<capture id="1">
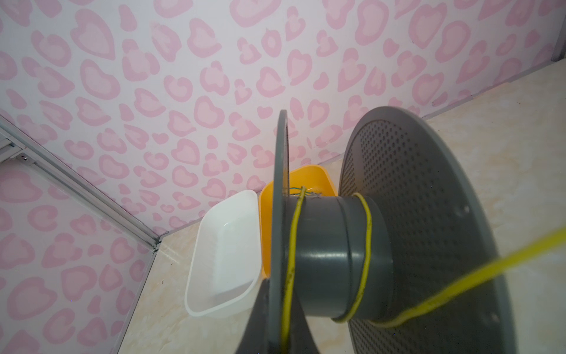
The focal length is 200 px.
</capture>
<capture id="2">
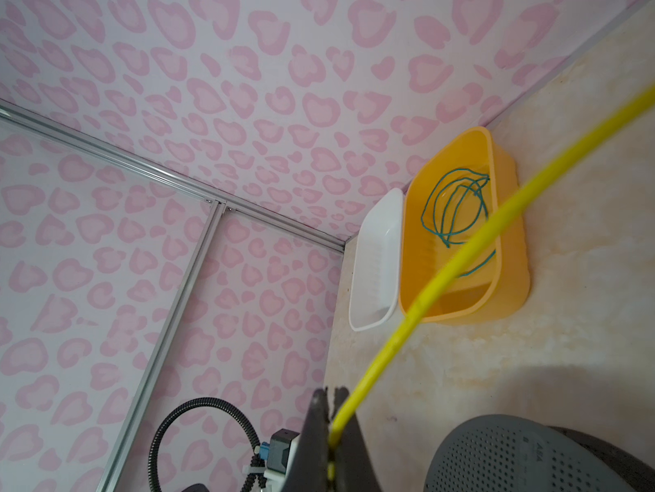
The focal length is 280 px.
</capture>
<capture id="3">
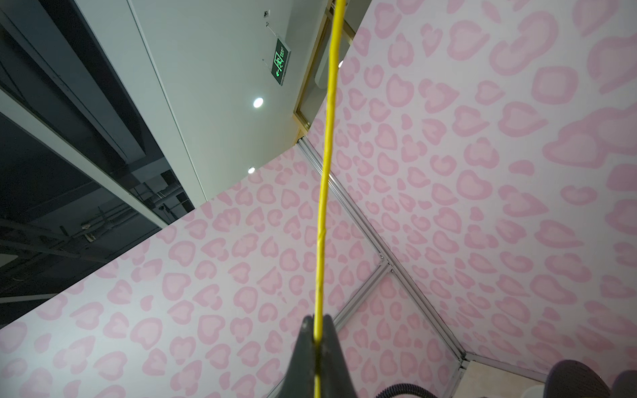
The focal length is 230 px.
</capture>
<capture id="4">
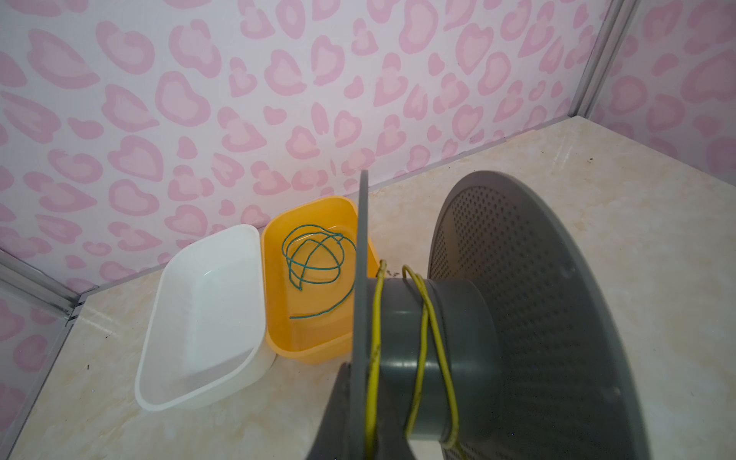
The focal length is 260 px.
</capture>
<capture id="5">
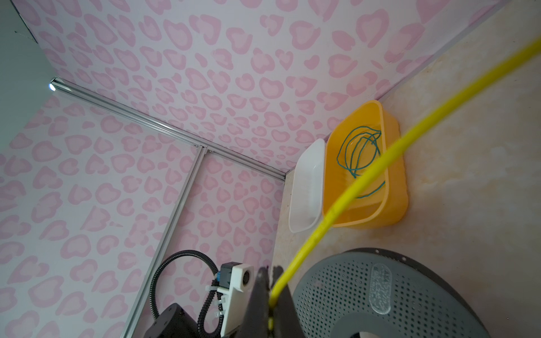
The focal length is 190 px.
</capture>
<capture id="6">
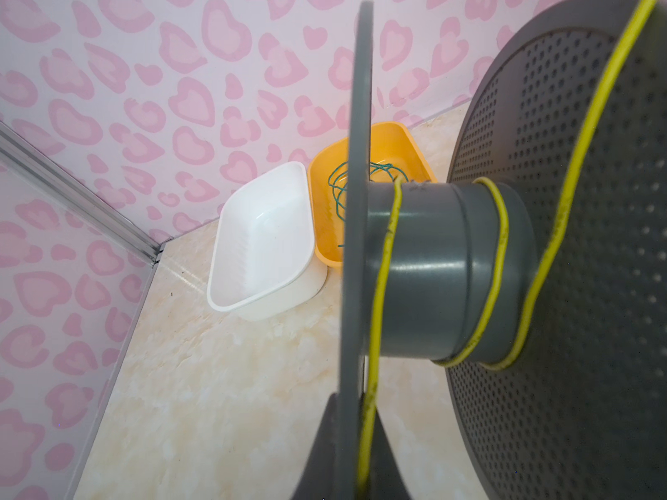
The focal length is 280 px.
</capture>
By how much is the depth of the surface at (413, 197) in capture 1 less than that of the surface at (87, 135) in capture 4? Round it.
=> 11 inches
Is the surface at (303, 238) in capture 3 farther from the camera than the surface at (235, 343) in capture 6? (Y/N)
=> Y
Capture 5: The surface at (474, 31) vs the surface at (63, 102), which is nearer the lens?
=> the surface at (474, 31)
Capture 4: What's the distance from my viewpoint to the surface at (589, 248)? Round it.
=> approximately 15 inches
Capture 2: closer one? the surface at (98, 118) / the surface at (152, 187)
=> the surface at (98, 118)
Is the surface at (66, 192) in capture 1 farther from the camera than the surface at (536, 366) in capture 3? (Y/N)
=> N
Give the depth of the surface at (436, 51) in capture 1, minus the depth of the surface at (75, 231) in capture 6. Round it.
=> -5 inches
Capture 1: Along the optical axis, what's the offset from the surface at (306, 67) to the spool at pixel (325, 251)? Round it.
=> approximately -13 inches
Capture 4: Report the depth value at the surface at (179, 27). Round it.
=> approximately 14 inches
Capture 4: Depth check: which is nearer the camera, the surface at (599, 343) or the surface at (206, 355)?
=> the surface at (599, 343)
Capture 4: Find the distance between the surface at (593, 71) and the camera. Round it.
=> approximately 22 inches
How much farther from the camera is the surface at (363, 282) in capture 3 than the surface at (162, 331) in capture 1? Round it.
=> 16 inches
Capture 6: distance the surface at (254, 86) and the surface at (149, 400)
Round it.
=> approximately 19 inches
